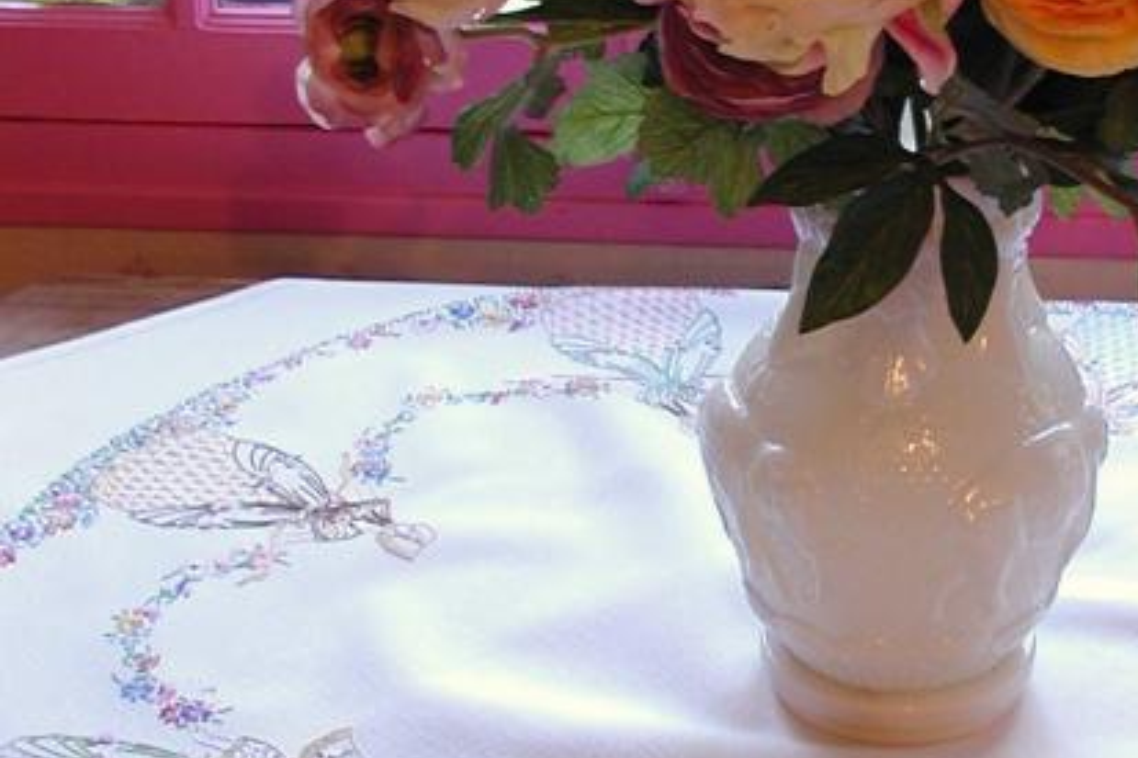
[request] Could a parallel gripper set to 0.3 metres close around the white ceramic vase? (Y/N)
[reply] Y
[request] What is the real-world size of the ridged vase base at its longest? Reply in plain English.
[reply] The physical length of the ridged vase base comes to roughly 0.09 metres.
